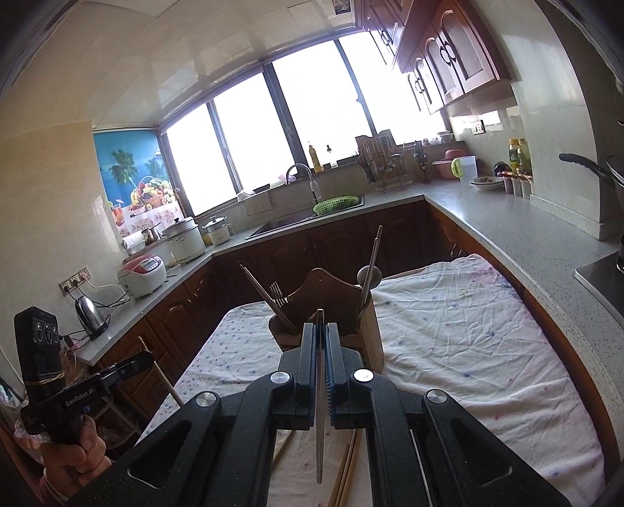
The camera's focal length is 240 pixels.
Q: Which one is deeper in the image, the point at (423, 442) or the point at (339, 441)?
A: the point at (339, 441)
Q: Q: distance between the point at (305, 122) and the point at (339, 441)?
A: approx. 6.5 ft
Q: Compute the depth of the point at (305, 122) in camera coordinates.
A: approx. 5.4 ft
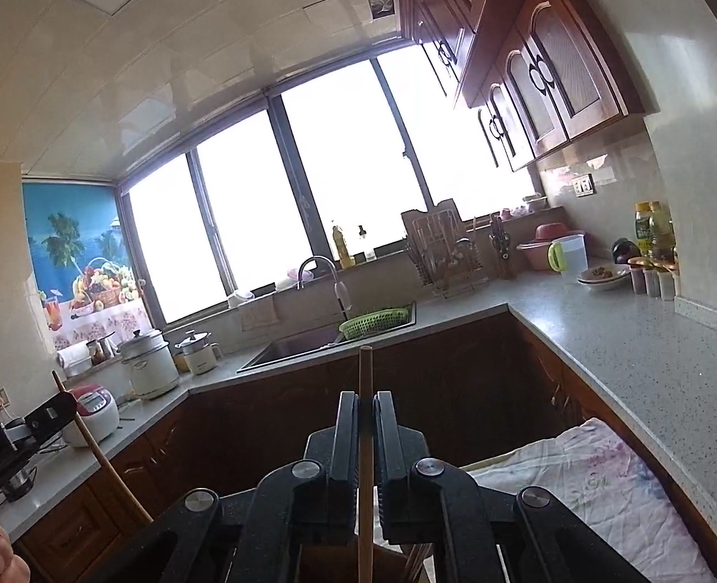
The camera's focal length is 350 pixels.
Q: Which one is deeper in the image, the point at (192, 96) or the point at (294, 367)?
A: the point at (192, 96)
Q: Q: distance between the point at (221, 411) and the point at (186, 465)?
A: approx. 1.0 ft
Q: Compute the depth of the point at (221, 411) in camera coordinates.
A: approx. 4.4 ft
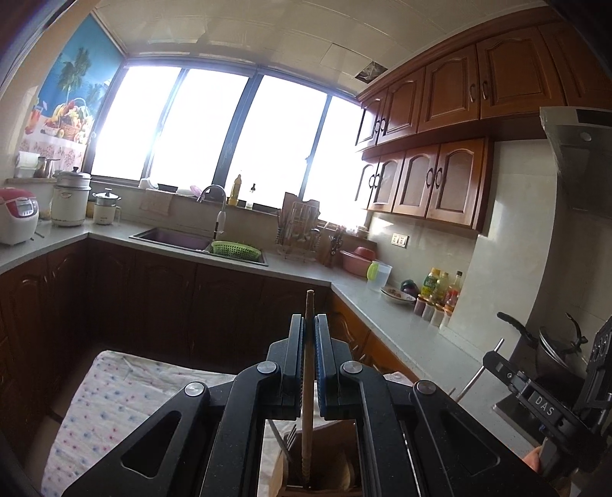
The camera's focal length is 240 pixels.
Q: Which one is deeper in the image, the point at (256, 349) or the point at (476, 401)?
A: the point at (256, 349)
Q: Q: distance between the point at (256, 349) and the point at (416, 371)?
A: approx. 2.7 ft
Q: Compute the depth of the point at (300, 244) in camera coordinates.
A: approx. 5.4 ft
